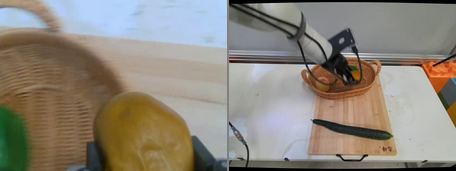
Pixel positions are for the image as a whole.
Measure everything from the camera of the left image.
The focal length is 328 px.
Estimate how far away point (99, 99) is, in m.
0.385
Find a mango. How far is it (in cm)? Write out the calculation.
Pixel: (147, 151)
Opposite edges: (102, 152), (193, 147)
Size in the image = sqrt((193 - 102)^2 + (152 - 147)^2) = 91 px
Actual size ≈ 4.4 cm
Depth = focal length * actual size / size in the image = 328 * 4.4 / 91 = 15.9 cm
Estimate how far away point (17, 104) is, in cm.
40.7
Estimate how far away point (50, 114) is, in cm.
39.8
